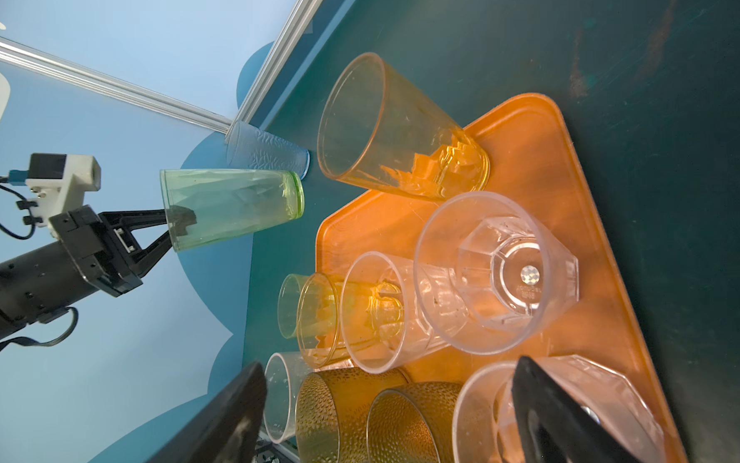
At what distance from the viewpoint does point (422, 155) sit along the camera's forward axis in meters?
0.196

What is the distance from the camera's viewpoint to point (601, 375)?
0.496 feet

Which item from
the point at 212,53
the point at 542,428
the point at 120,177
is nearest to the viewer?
the point at 542,428

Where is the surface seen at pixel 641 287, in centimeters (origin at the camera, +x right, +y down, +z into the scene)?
(16.8, 3.2, 16.8)

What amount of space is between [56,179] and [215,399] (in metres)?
0.350

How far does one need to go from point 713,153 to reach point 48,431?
977mm

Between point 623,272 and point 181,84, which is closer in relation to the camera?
point 623,272

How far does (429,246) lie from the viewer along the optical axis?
0.192m

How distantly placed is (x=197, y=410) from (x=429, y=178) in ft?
2.575

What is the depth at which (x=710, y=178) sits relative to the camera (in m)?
0.148

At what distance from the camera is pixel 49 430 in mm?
575

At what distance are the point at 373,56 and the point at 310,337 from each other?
254 millimetres

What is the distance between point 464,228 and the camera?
0.644 feet

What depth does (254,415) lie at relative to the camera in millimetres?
94

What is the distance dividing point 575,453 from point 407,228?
26.9 cm

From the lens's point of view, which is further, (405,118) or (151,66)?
(151,66)

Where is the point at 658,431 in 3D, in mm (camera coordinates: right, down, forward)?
(152, 99, 148)

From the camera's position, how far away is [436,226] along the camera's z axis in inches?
7.37

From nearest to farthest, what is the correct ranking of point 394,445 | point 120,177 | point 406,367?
point 394,445, point 406,367, point 120,177

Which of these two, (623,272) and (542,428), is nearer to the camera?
(542,428)

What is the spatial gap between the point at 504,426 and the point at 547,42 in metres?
0.278

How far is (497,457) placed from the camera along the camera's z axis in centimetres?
16.5

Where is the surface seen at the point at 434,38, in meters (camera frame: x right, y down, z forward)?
(0.081, -0.229, 0.339)
